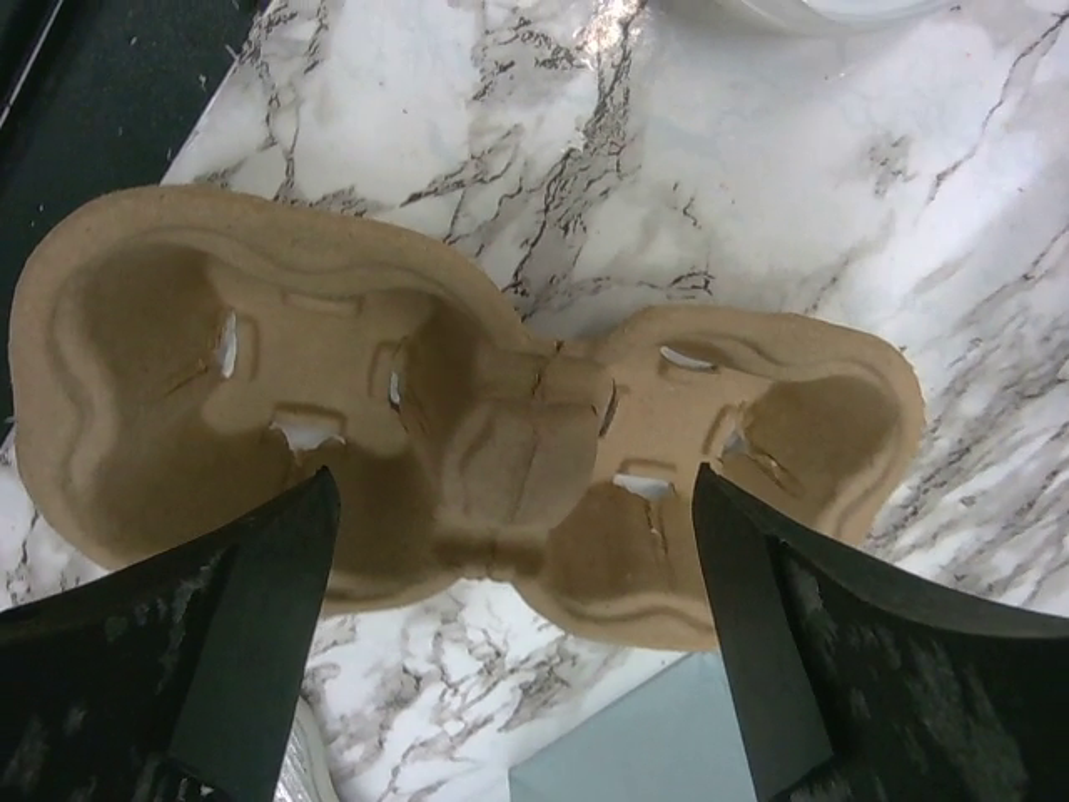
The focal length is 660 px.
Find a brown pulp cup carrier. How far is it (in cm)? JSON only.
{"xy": [217, 343], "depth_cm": 17.3}
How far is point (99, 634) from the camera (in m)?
0.07
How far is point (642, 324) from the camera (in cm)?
14.6
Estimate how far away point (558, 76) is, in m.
0.16
